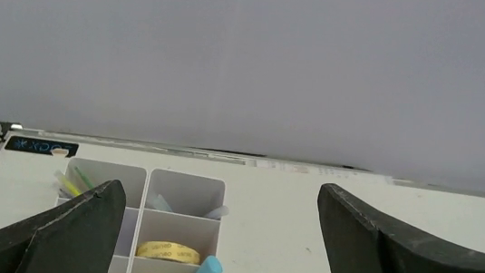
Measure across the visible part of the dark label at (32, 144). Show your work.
True span ≈ 11.1 cm
Opposite edges: (7, 142), (76, 150)
Apparent span = √((76 - 7)² + (150 - 142)²) = 69 px
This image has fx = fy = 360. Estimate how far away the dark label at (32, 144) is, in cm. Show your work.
Depth = focal length × true span / apparent span = 360 × 11.1 / 69 = 57.9 cm
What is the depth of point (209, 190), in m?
0.454
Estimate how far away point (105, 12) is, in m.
0.504
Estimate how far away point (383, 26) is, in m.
0.534
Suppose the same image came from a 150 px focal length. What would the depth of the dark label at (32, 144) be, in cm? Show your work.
Depth = focal length × true span / apparent span = 150 × 11.1 / 69 = 24.1 cm
